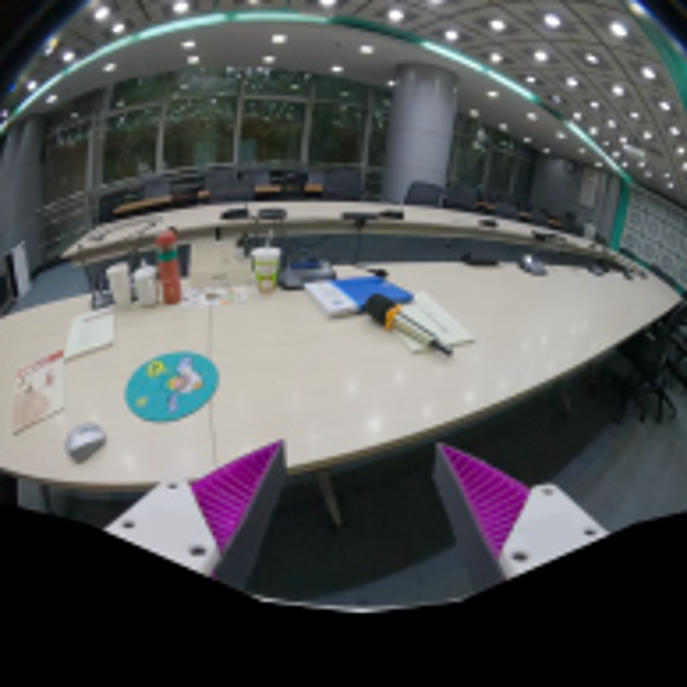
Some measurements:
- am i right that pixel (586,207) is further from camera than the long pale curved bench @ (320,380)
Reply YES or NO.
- YES
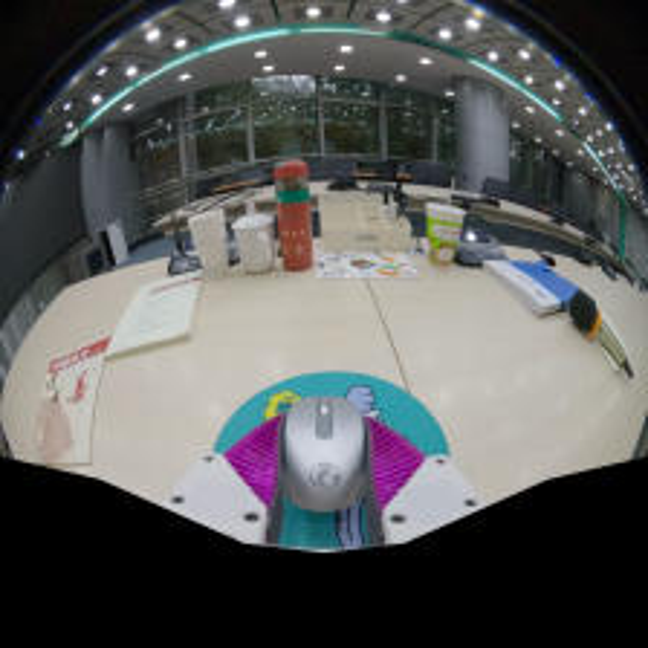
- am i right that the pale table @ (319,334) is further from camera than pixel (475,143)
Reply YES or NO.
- NO
